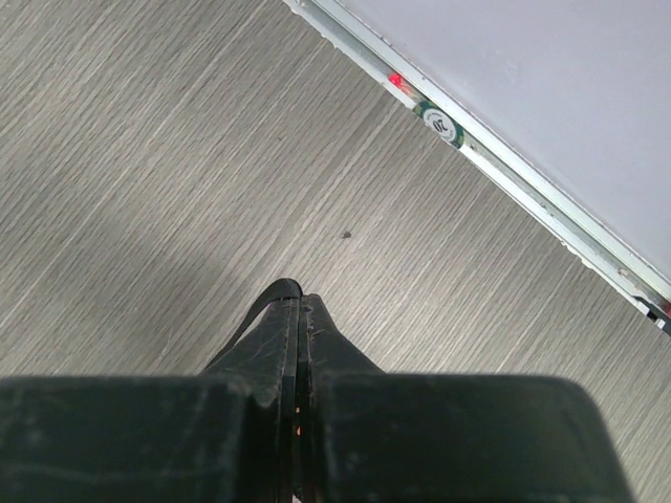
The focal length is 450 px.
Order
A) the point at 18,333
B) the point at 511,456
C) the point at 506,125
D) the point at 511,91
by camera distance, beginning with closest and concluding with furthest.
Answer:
the point at 511,456 < the point at 18,333 < the point at 511,91 < the point at 506,125

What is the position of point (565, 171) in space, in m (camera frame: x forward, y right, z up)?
(0.300, 0.148, 0.052)

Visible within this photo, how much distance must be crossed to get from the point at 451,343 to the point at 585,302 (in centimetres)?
8.6

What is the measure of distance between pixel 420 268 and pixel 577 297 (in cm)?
9.7

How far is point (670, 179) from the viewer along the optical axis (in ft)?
0.81

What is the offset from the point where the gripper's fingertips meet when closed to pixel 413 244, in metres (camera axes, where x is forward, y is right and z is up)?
(0.105, 0.055, 0.021)

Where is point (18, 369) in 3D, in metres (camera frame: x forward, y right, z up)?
(0.215, -0.158, -0.059)

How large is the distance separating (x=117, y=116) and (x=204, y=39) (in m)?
0.06

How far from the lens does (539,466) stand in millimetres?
31

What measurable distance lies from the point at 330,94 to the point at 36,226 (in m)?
0.17

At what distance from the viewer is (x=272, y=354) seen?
0.301ft

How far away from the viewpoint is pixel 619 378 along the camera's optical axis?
0.910ft

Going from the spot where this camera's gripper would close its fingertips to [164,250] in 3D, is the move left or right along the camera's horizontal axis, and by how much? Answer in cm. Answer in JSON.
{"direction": "left", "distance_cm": 7.7}

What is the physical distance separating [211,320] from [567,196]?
0.26 m

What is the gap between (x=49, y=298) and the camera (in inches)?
8.59

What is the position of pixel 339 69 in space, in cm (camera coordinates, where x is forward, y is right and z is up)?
(24.8, 0.2, 9.9)

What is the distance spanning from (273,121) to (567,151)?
178 mm

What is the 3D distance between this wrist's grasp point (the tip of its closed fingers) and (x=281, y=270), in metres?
0.09

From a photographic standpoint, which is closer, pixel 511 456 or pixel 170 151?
pixel 511 456

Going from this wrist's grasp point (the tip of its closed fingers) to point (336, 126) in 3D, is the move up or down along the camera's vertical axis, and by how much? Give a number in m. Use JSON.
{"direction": "up", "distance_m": 0.085}

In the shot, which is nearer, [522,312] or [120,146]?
[120,146]

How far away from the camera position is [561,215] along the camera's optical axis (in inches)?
12.80

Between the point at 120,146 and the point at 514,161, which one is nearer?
the point at 120,146

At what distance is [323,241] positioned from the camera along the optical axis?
0.24 meters

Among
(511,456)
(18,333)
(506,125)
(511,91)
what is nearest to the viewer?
(511,456)

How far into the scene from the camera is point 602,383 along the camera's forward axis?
0.903 ft

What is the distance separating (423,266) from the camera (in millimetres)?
255
